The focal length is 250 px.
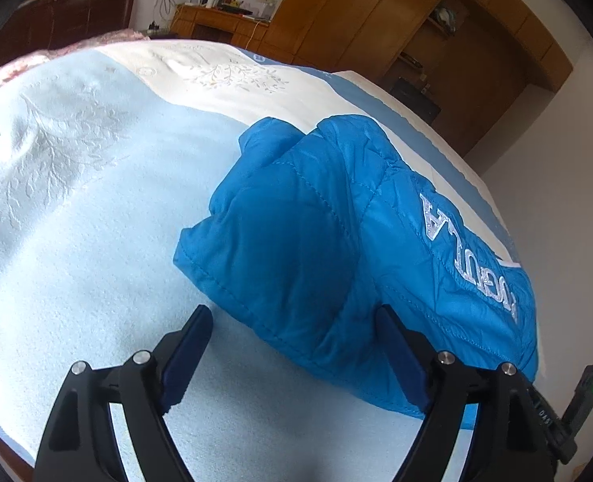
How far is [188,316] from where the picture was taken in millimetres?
123

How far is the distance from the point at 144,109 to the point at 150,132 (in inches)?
2.18

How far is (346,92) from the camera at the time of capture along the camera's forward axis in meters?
0.53

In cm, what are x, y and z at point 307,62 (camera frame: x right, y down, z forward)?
(10.4, -157.9, 175.3)

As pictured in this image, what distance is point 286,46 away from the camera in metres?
1.69

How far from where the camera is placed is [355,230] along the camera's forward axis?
140mm

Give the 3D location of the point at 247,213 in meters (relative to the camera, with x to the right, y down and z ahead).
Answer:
(-0.020, -0.011, 0.099)

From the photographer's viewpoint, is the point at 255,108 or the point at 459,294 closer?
the point at 459,294

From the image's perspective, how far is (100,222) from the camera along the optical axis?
127 mm

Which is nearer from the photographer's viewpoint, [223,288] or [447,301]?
[223,288]

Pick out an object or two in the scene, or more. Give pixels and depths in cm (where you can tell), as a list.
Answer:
- desk [221,20]
- blue quilted jacket [332,239]: 11.7 cm

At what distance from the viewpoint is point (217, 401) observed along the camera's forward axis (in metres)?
0.10

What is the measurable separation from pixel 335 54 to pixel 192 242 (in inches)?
88.93

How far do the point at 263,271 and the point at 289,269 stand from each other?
11mm

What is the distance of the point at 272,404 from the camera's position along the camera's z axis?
0.11 m

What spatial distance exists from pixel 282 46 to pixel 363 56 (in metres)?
0.72

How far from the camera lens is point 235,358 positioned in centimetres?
11.7

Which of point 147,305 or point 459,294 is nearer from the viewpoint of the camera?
point 147,305
